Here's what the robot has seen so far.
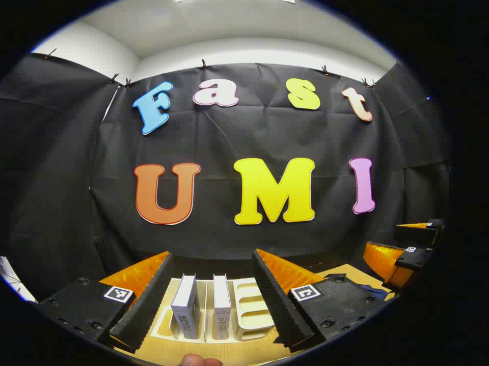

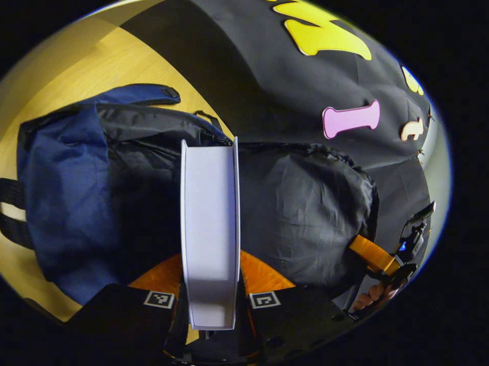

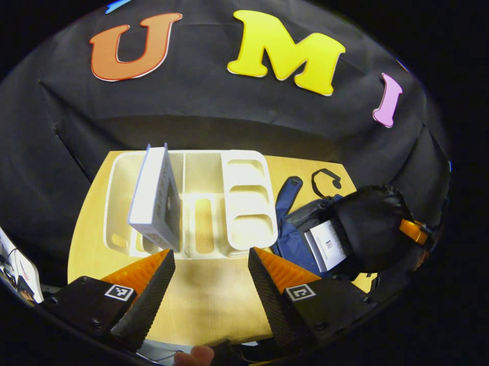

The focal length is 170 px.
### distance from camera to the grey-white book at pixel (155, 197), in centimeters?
The depth is 19 cm.

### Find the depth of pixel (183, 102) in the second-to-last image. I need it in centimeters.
Depth: 33 cm.

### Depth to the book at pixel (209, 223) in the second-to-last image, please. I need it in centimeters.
Estimated at 10 cm.

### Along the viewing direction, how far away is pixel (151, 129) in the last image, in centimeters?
I'd estimate 45 cm.

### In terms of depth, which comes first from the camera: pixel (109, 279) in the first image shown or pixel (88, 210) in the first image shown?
The closer one is pixel (109, 279) in the first image shown.

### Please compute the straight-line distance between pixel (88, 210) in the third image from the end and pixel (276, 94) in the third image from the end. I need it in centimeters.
106 cm or so.

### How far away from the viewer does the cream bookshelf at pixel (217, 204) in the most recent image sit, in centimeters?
Estimated at 46 cm.

